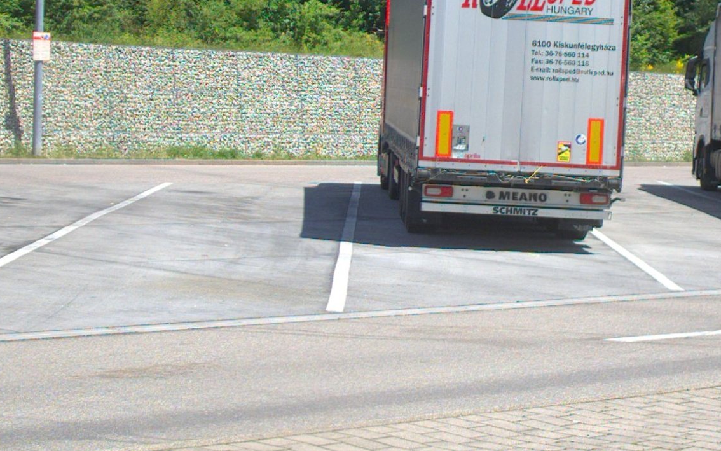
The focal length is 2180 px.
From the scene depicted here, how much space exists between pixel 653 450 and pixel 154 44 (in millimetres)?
42068

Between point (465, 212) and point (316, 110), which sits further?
point (316, 110)

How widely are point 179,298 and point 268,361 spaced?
4.93 metres

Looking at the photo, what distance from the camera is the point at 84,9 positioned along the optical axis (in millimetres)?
52471

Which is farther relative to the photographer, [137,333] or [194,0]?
[194,0]

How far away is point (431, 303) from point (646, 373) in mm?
6440

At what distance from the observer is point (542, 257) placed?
86.2 ft

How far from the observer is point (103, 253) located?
78.1ft

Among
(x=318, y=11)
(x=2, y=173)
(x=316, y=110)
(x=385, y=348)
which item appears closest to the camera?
(x=385, y=348)

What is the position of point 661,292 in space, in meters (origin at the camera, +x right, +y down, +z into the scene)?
(3.08, 0.68, 22.28)

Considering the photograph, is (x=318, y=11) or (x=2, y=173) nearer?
(x=2, y=173)

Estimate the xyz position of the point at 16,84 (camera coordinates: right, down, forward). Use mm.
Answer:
(-7597, -3090, 48182)

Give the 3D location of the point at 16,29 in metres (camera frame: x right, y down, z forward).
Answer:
(-7.85, -4.44, 49.72)

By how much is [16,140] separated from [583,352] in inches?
1335

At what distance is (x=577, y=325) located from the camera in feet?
58.5

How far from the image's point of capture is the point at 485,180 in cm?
2673

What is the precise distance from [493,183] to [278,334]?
1161 centimetres

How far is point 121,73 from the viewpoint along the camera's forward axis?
5030 centimetres

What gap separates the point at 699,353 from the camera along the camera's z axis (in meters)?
15.3

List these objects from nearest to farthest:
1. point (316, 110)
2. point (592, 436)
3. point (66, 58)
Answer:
point (592, 436), point (66, 58), point (316, 110)

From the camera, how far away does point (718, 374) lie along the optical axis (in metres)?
13.9

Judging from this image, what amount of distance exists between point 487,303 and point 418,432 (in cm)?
1036

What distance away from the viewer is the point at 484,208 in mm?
26786
